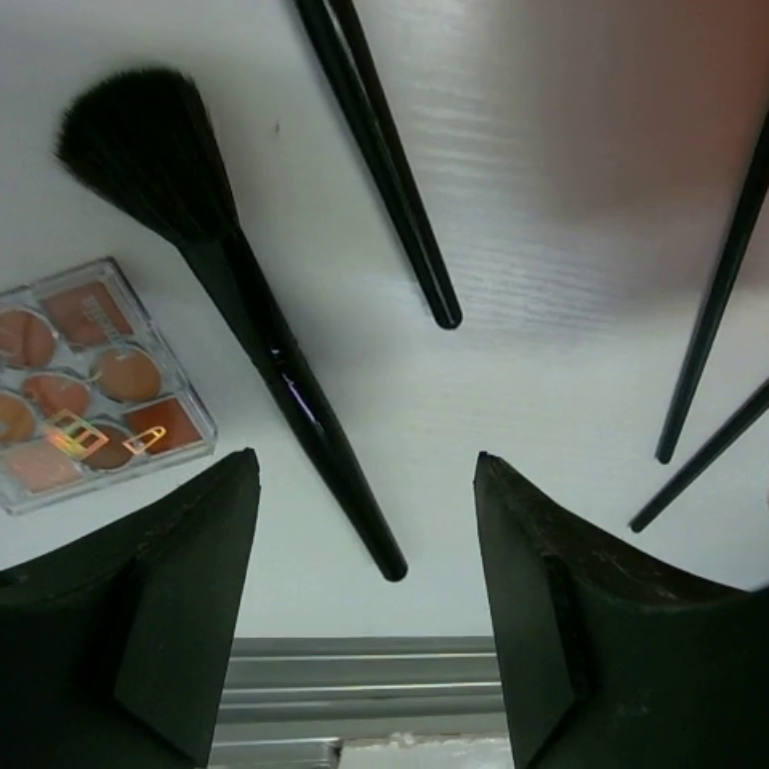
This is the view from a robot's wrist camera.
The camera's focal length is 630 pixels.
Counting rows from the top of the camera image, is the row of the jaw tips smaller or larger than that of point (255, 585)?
smaller
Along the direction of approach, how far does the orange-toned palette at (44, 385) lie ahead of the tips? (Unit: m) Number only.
0.03
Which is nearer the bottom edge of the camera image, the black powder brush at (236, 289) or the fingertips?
the fingertips
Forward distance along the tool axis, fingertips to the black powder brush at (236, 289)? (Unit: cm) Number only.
5
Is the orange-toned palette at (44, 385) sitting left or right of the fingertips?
left
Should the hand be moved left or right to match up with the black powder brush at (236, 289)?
left
